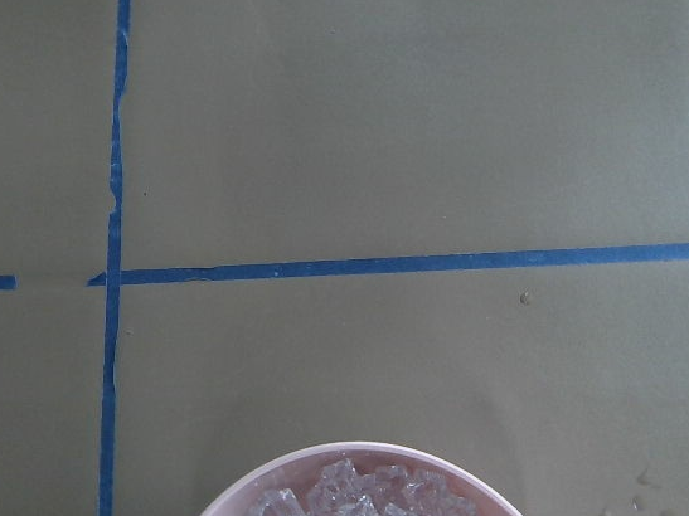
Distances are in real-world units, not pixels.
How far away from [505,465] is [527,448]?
0.65 inches

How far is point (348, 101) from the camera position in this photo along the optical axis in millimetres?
398

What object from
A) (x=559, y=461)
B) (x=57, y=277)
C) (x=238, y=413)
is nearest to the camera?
(x=559, y=461)

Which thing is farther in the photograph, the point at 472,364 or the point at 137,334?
the point at 137,334

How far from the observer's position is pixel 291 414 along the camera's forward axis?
37.7cm

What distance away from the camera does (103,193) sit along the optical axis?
0.410m

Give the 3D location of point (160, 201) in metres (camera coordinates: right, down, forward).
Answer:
(-0.128, -0.039, 0.405)

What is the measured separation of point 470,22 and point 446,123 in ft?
0.244

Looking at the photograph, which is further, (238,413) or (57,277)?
(57,277)

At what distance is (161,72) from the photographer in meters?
0.417

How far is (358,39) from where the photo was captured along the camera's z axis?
1.323 feet

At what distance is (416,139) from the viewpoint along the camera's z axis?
0.390 metres

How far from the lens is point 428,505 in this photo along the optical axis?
323 mm

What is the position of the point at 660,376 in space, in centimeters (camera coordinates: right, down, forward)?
(19.2, 7.2, 35.5)

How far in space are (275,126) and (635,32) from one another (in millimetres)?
249

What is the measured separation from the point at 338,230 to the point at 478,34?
165 mm

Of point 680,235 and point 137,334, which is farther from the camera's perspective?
point 137,334

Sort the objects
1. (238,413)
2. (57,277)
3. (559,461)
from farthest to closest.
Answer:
(57,277) > (238,413) > (559,461)

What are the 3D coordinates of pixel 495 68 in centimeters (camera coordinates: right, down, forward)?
(10.2, -12.8, 39.0)

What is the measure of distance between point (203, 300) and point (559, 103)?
27.1 cm

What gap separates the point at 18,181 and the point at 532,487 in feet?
1.326

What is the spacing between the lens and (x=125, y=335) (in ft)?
1.298

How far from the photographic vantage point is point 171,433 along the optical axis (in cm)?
38.4
